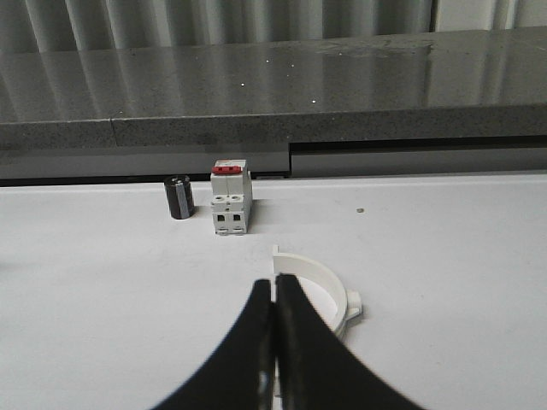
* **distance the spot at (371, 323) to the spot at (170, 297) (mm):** 179
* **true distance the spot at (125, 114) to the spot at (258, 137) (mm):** 178
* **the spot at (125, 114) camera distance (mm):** 553
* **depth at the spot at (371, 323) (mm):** 344
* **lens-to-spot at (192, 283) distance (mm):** 401
